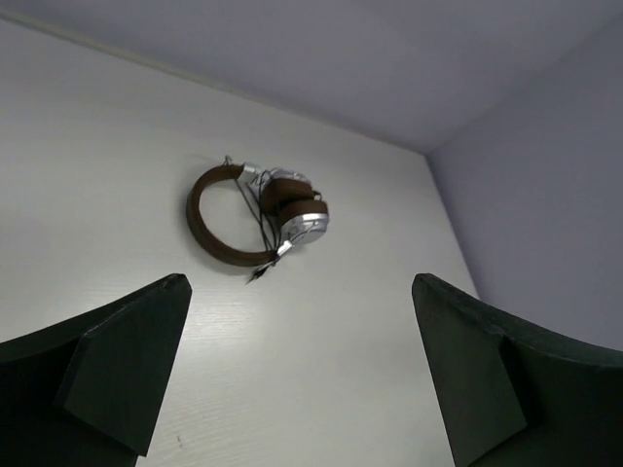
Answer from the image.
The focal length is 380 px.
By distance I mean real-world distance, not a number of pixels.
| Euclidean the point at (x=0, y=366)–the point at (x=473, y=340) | 3.9 inches |
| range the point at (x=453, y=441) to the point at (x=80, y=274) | 15.6 inches |
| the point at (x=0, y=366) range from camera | 2.5 inches |
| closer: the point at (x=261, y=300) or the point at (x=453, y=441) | the point at (x=453, y=441) |
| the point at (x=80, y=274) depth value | 15.3 inches |
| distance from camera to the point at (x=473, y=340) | 3.8 inches |
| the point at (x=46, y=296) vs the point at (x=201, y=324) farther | the point at (x=201, y=324) |
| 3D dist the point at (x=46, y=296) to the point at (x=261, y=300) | 9.4 inches |
